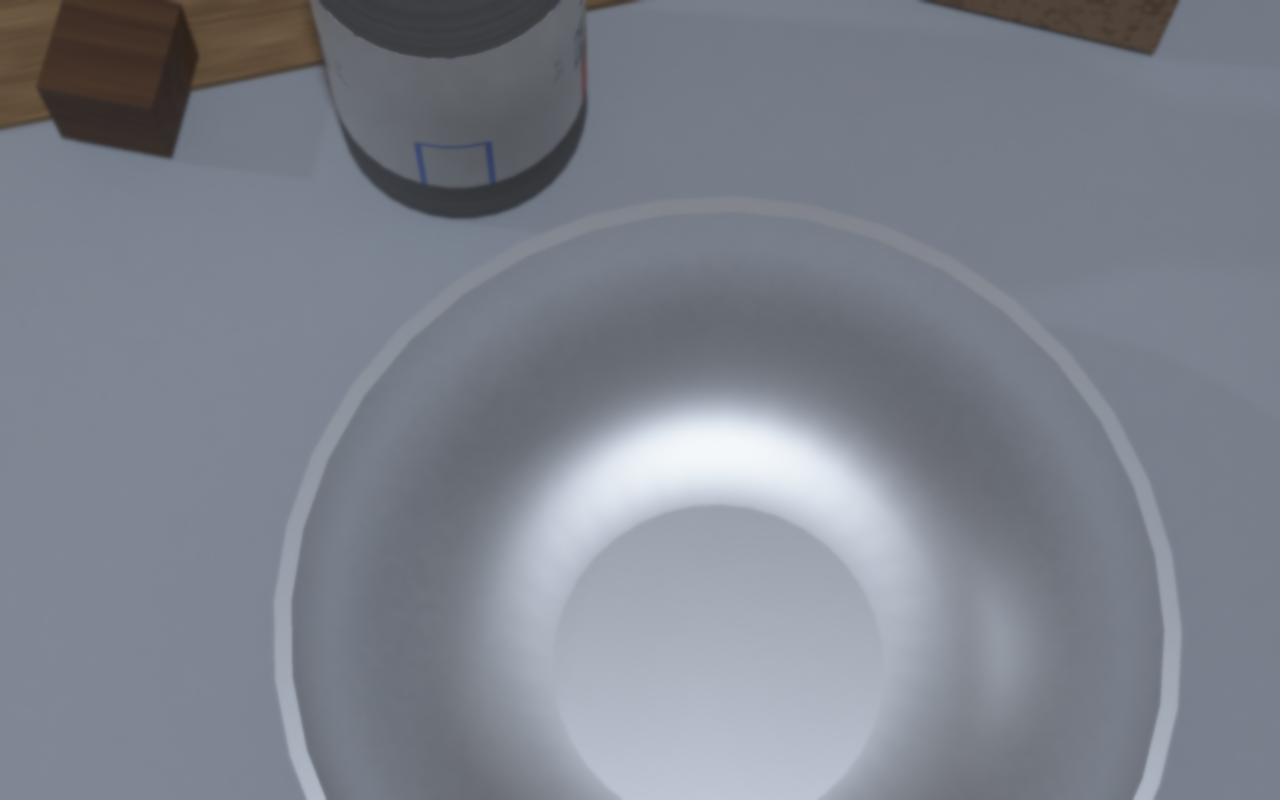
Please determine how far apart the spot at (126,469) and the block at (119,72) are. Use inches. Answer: 3.0 inches
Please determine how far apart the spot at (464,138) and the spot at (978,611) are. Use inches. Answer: 5.1 inches
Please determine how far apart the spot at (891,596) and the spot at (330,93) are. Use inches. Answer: 6.0 inches
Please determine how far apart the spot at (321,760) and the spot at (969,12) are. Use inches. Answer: 8.2 inches
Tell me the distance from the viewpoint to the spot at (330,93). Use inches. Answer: 20.1 inches
